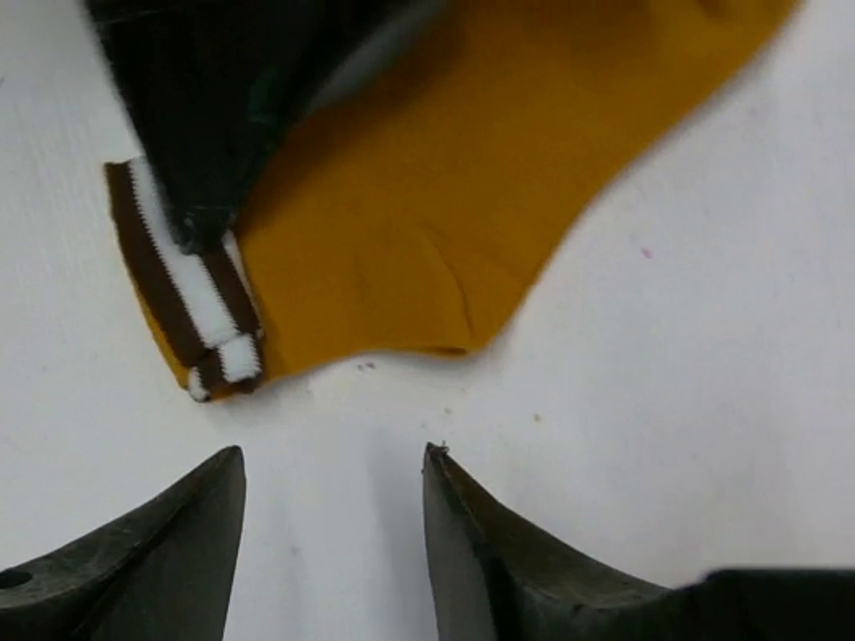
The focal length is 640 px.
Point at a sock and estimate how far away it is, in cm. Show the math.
Position in the image: (410, 211)
Opposite edges: (416, 45), (530, 282)
Size in pixels = sqrt((530 - 416)**2 + (282 - 45)**2) = 263 px
True size ~ 8.9 cm
Depth = focal length * true size / size in pixels = 640 * 8.9 / 263 = 21.7 cm
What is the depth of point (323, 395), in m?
0.23
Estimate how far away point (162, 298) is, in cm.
21.7
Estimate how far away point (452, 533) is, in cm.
10.3
